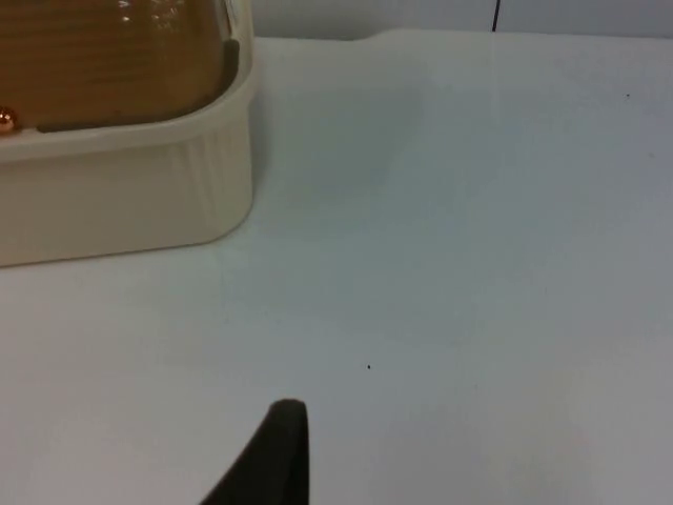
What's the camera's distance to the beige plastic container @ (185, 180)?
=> 46.7 cm
